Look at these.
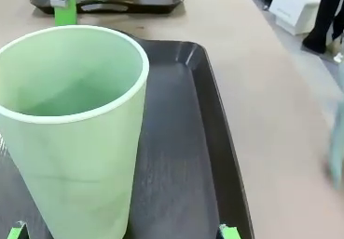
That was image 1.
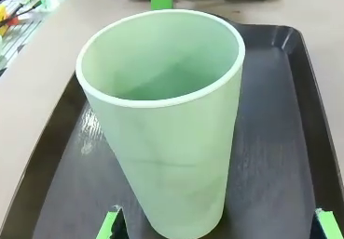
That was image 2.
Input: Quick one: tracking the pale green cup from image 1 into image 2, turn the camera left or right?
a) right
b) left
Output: a
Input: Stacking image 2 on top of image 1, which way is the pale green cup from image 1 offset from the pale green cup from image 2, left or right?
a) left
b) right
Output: a
